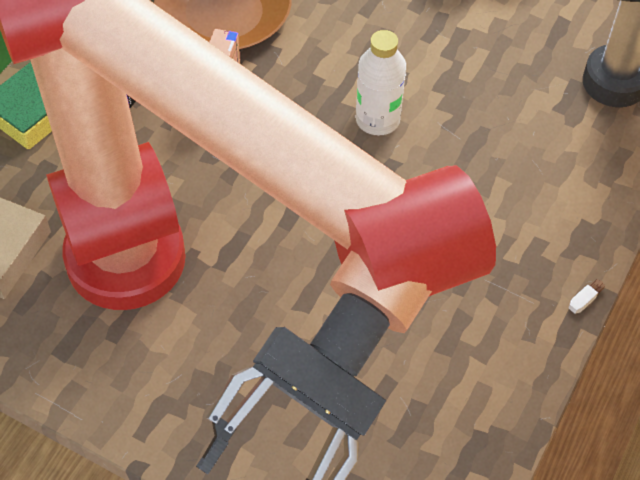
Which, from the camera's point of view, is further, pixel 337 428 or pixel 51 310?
pixel 51 310

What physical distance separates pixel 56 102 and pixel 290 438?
0.406 m

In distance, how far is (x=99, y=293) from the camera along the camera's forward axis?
1.234 metres

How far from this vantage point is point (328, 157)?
0.961 metres

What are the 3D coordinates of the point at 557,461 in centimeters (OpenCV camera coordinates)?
(40.8, 38.0, 200.6)

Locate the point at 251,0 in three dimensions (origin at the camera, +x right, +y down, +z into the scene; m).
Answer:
(-0.088, -0.309, 1.509)

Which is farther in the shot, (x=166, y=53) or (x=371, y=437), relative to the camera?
(x=371, y=437)

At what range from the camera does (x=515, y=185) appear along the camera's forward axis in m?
1.357

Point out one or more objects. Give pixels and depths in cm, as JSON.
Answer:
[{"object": "bottle", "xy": [380, 85], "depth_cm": 132.0}]

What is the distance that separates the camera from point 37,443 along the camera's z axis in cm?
201.2

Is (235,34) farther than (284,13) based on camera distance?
No

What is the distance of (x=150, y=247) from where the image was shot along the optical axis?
1.241 metres

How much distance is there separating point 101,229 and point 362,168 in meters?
0.318

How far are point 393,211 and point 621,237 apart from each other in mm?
462

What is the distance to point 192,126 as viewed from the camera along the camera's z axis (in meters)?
0.974

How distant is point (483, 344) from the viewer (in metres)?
1.242

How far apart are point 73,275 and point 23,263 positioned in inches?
2.77

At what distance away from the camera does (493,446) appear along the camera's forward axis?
117.9 centimetres
